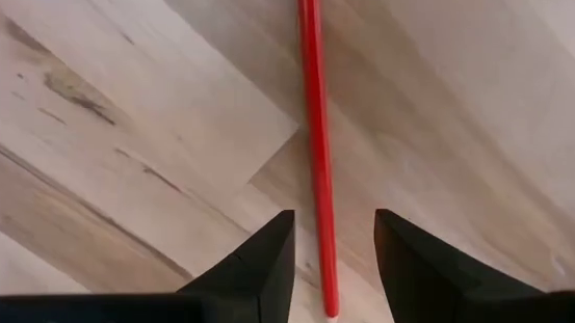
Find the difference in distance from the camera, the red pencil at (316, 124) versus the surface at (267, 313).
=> Looks like 2.6 inches.
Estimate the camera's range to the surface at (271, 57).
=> Close to 4.9 inches.
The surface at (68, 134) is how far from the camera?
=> Roughly 5.6 inches.
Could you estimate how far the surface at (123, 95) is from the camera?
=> Somewhere near 5.3 inches.
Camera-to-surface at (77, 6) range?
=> The depth is 5.0 inches.
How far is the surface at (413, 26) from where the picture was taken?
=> Roughly 4.6 inches.
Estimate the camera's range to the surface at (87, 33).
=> Approximately 5.1 inches.
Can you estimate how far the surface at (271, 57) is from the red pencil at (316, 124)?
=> 1.2 inches
